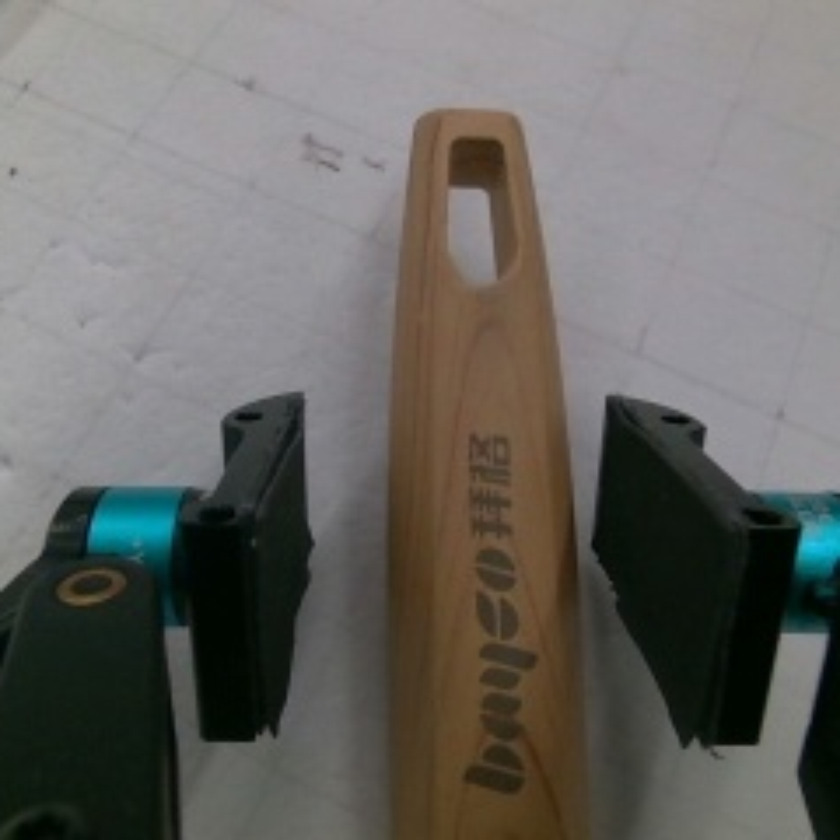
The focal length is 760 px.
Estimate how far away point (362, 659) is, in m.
0.103
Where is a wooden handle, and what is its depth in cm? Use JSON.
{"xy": [481, 509], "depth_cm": 8.7}
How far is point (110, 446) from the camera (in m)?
0.112
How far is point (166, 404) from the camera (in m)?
0.115
